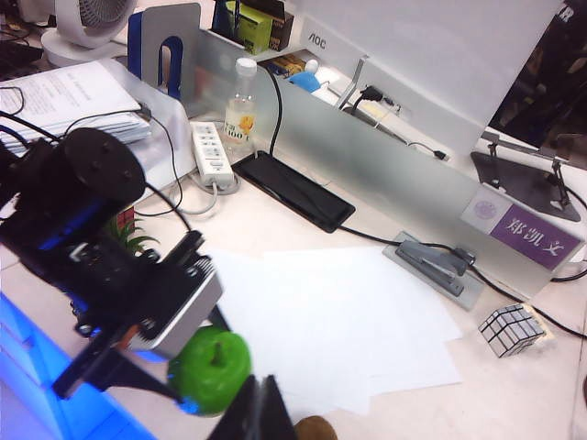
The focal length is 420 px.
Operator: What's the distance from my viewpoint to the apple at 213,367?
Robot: Roughly 0.373 m
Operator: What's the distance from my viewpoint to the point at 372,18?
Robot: Roughly 0.905 m
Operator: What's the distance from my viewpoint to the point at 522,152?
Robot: Roughly 1.067 m
